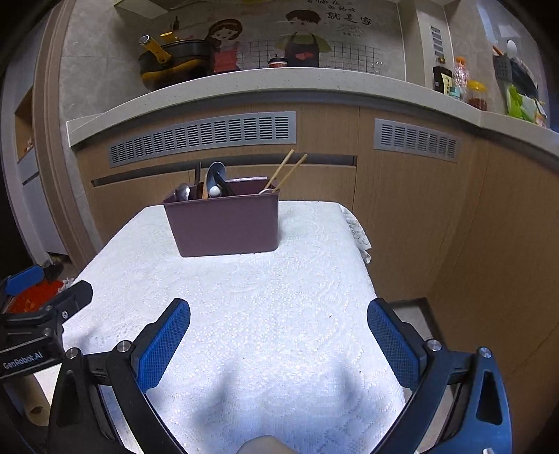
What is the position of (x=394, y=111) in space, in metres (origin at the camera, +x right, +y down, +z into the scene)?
(0.288, -0.310, 0.409)

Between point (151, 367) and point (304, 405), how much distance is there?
0.159 m

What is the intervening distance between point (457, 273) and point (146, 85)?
1.337 m

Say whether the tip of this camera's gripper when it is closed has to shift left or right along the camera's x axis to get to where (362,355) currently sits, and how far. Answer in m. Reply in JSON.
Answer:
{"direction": "right", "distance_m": 0.091}

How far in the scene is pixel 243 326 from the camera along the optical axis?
240 mm

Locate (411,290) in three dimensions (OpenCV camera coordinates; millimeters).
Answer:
(529, 212, 716)

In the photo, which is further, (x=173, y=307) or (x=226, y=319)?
(x=226, y=319)

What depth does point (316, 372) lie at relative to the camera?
0.608 feet

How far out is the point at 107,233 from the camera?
66.3 cm

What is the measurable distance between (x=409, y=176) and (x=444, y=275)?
43.0cm

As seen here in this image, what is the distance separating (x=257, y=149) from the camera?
1.621 ft

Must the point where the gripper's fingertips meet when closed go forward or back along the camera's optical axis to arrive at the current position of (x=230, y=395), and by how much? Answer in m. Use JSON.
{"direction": "forward", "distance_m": 0.035}

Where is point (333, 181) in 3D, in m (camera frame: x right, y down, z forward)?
(0.140, -0.142, 0.524)

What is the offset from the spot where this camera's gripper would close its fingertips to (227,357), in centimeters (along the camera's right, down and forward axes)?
(-5.6, 9.5, 7.4)

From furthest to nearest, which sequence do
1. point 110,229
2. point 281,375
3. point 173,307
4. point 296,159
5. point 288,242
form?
point 110,229 > point 296,159 > point 288,242 > point 281,375 > point 173,307

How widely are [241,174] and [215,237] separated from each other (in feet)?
0.821

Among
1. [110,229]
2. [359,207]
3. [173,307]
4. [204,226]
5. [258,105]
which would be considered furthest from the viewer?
[110,229]

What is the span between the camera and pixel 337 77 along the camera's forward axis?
0.365m

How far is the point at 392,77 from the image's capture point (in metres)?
0.753

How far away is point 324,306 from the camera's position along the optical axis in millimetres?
262

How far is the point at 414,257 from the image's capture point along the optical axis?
0.631 meters

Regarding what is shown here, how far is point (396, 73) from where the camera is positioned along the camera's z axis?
735mm

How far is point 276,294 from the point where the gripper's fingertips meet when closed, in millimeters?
160

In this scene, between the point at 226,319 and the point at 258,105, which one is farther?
the point at 258,105

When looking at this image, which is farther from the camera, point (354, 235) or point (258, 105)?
point (354, 235)

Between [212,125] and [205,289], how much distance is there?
395mm

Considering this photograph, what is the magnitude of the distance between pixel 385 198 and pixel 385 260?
22.2 centimetres
